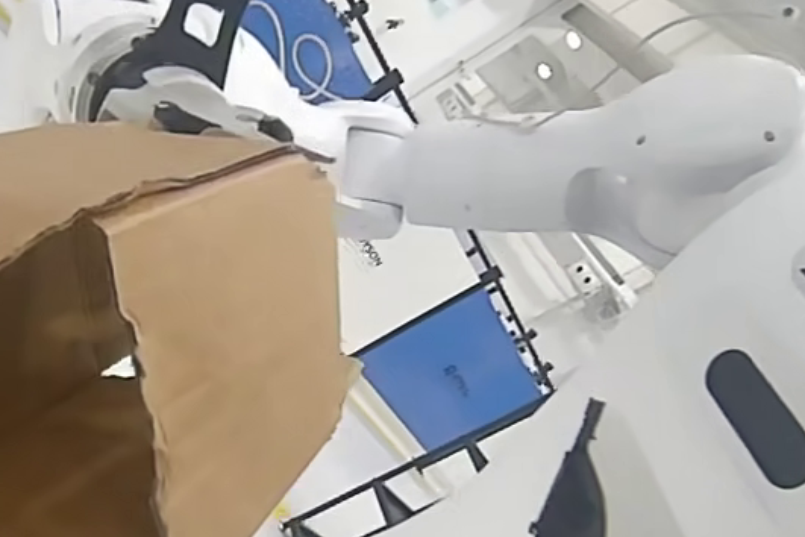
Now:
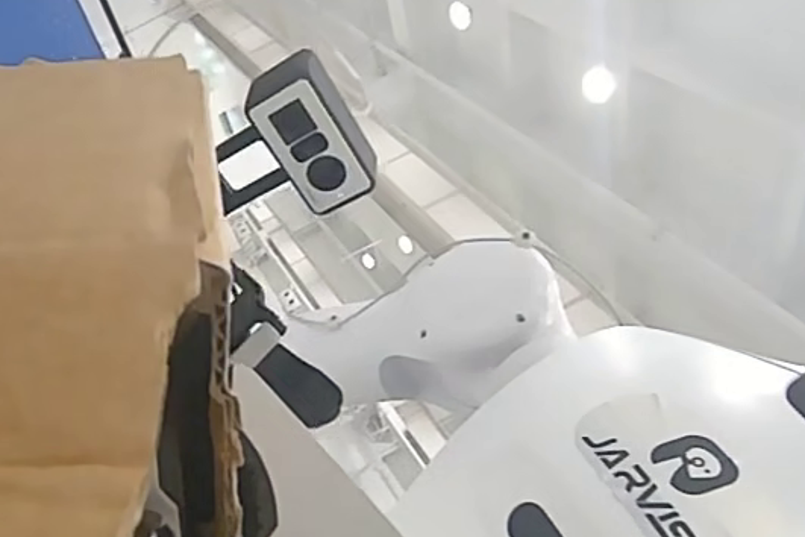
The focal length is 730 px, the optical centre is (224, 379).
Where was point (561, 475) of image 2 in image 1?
[772, 315]
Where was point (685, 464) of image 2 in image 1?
out of view
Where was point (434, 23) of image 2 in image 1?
out of view
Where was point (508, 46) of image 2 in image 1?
out of view
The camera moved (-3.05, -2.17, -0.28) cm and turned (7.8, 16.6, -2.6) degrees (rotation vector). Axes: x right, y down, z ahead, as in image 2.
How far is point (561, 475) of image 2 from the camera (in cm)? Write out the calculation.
In image 1: (772, 315)
Lens distortion: too large to triangulate
Depth ≈ 35.7 cm
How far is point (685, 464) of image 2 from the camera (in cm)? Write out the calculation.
In image 1: out of view, so can't triangulate
Depth ≈ 32.5 cm
